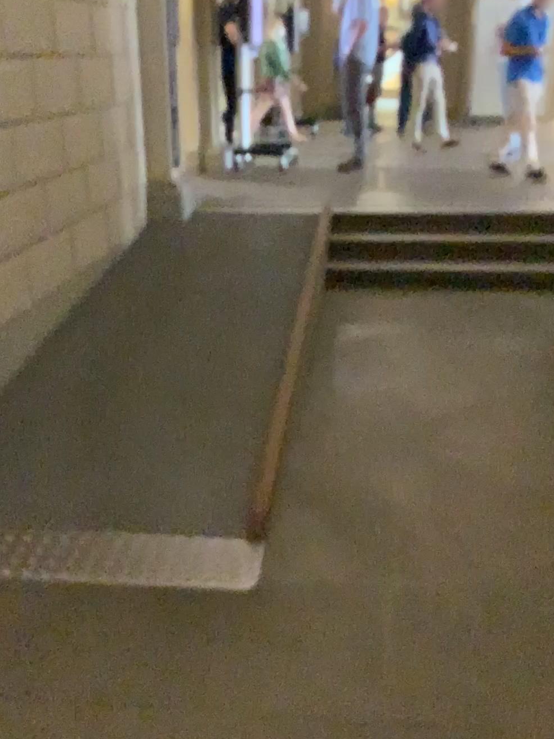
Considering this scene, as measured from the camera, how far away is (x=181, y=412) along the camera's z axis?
3.62 m

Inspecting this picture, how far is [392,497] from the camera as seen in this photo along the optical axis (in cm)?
314

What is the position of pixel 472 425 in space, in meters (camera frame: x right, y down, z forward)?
(0.83, 0.24, 3.75)

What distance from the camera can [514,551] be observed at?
2.80 metres

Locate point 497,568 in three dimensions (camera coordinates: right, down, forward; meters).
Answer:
(0.68, 0.62, 2.71)

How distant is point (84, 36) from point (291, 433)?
2.74 meters

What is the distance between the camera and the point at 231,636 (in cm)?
238

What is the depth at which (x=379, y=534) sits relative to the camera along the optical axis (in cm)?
289

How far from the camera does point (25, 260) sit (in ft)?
13.6

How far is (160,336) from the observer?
435cm

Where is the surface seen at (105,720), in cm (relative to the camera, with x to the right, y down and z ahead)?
(-41, 84, 207)

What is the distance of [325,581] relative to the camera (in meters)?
2.64

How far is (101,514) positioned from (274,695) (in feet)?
3.42

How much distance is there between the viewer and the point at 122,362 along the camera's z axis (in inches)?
161

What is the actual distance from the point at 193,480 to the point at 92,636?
86 cm
